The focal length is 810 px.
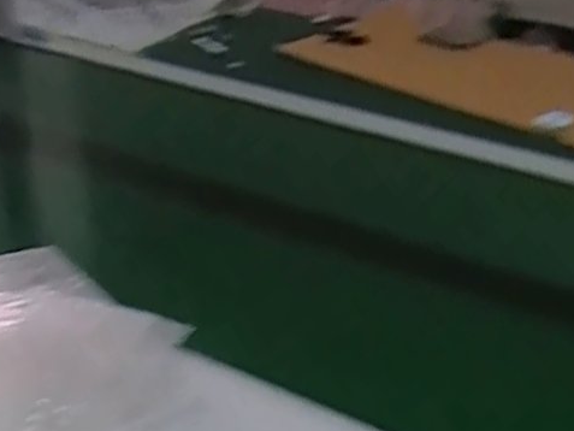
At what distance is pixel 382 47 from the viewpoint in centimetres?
111.5

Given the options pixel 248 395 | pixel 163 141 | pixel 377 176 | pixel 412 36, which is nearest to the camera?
pixel 248 395

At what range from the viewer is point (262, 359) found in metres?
0.62

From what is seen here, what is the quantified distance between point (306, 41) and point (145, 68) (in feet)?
0.73

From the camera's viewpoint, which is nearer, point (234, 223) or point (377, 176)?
point (377, 176)

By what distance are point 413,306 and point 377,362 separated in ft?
0.16

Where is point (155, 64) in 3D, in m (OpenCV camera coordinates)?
(-0.164, -0.189, 1.007)

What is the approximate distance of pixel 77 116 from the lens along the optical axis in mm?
897

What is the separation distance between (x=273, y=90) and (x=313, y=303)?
0.43 m

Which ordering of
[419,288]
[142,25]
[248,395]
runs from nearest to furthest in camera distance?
1. [248,395]
2. [419,288]
3. [142,25]

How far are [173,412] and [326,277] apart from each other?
0.653 feet

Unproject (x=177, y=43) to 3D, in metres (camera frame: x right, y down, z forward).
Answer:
(-0.144, -0.226, 1.061)

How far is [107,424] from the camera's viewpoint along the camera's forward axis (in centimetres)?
45.2

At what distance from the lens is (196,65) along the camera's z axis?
1.03 metres

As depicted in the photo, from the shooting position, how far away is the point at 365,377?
609 mm

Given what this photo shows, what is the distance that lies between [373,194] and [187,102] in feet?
0.98

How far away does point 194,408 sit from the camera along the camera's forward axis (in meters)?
0.48

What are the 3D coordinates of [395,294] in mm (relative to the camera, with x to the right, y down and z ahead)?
(81, 59, 612)

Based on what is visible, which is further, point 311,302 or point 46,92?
point 46,92

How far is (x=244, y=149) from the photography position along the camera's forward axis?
0.85 m

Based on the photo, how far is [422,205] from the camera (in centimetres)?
70.7

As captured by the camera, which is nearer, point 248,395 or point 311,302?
point 248,395

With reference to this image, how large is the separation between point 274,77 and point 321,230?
0.39 meters
